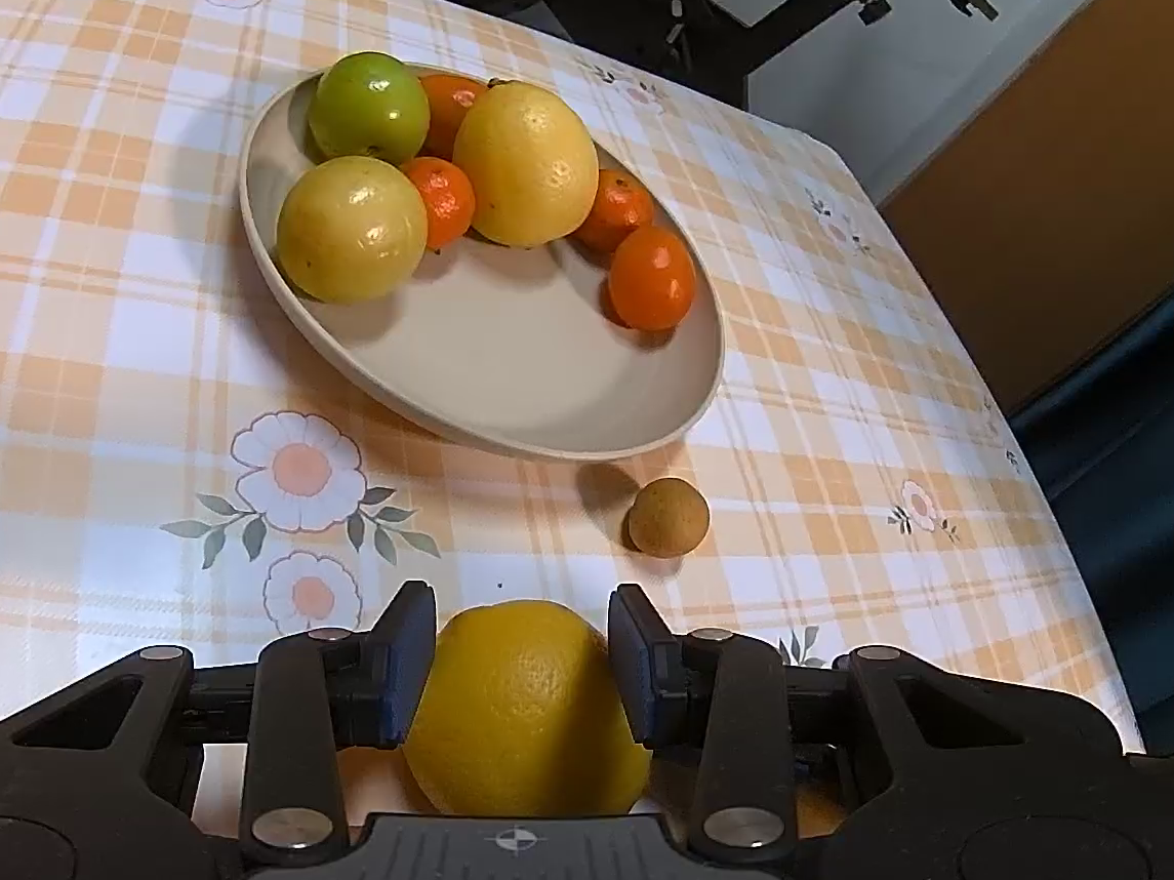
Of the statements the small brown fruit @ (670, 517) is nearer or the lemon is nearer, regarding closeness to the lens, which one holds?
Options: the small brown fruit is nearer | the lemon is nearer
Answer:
the lemon is nearer
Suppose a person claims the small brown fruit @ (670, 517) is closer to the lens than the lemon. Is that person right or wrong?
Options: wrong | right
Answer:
wrong
